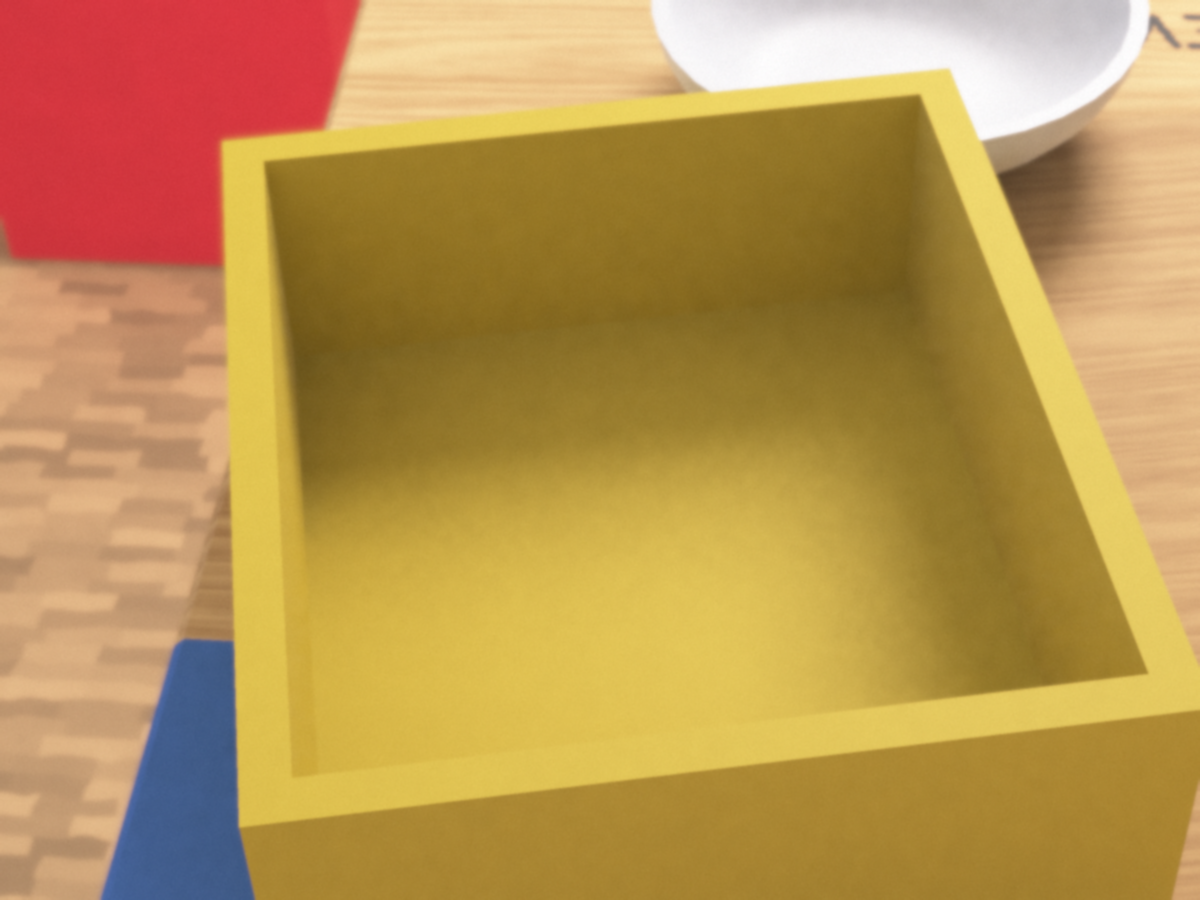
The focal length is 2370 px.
Prompt: What's the depth of the bowl at <884, 36> in this frame, in millimeters? Digits only.
Response: 489

Prompt: What's the camera depth reading for the tray at <681, 518>, in millimeters? Digits only.
Response: 391

Prompt: In terms of distance from the camera, does the spot at pixel <645, 532> exceed the spot at pixel <1078, 728>? Write 1 for yes and 0 for no.
Response: 1

Prompt: How far are the tray at <681, 518> and the spot at pixel <645, 532> from each other, in millimeters? Digits only.
Response: 7

Prompt: does the camera sit more than 200mm from the spot at pixel <461, 566>
Write 1 for yes and 0 for no.
Response: 1

Prompt: Less than 200mm from the camera: is that where the spot at pixel <1003, 895> is? Write 1 for yes and 0 for no.
Response: 0

Prompt: Let me know whether the spot at pixel <1084, 886> is farther from the camera than 800mm. Write 1 for yes and 0 for no.
Response: 0

Prompt: Measure the spot at pixel <1084, 886> to the bowl at <884, 36>, straight line. Give it in millimeters. Digits only.
Response: 218

